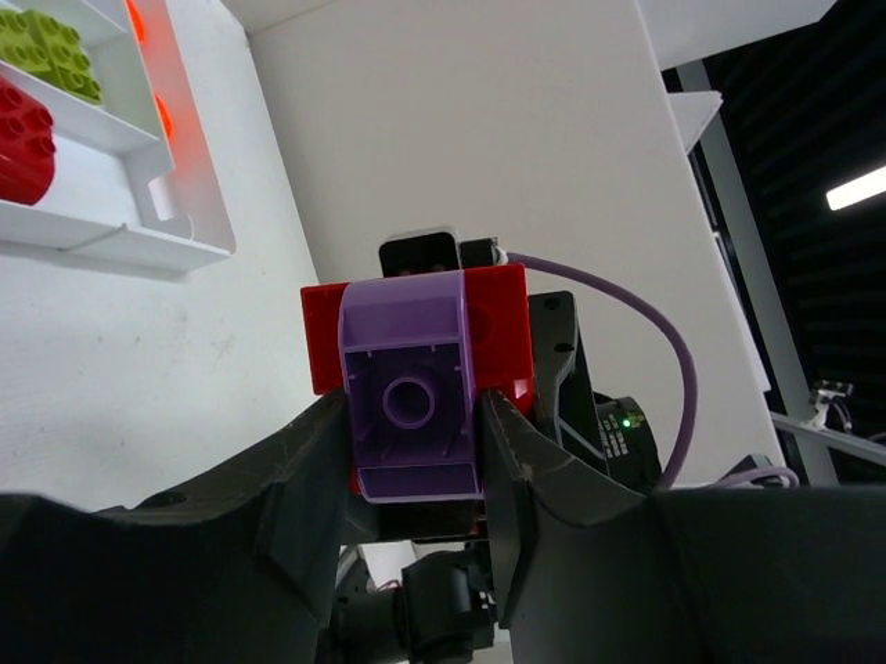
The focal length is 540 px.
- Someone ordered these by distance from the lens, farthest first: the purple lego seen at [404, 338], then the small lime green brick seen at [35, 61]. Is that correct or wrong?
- wrong
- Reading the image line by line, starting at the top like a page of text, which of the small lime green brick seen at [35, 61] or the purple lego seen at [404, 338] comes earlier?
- the small lime green brick
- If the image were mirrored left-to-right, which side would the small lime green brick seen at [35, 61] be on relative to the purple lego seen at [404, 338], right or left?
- right
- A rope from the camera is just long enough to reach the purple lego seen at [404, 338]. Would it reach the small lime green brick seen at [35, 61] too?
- no
